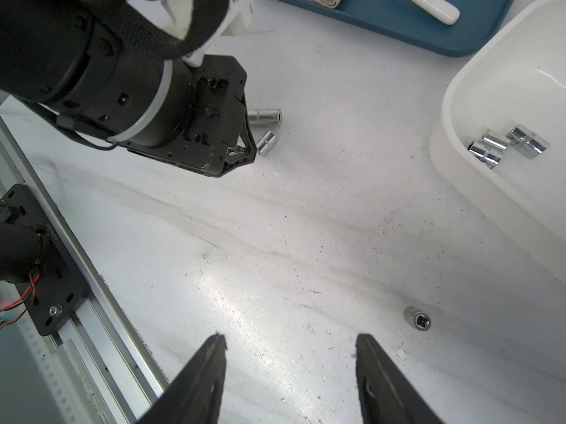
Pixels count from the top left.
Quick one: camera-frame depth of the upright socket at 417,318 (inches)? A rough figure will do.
Maybe 8 inches.
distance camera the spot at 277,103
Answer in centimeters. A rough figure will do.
About 29 centimeters.
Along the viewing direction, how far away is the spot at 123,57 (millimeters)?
About 105 millimeters from the camera.
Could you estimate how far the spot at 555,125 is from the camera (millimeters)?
Its depth is about 216 millimeters.
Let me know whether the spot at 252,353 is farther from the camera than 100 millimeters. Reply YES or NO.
YES
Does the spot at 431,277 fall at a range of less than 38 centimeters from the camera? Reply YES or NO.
YES
